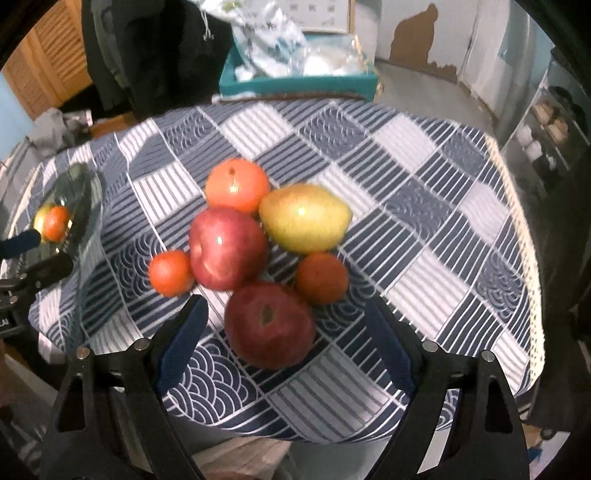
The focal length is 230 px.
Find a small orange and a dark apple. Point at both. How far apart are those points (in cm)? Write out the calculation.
Small orange: at (321, 276), depth ≈ 17.6 cm
Dark apple: at (228, 245), depth ≈ 16.1 cm
Difference across the image ≈ 7.3 cm
Depth difference = 17.6 − 16.1 = 1.5 cm
Total distance = √(difference across the image² + depth difference²) = √(7.3² + 1.5²) = 7.5 cm
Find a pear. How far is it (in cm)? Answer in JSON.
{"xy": [302, 217], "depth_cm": 17.8}
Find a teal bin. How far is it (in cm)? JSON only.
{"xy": [360, 84], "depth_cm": 39.1}
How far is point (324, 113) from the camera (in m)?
0.28
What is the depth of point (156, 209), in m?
0.25
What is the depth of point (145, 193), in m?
0.25
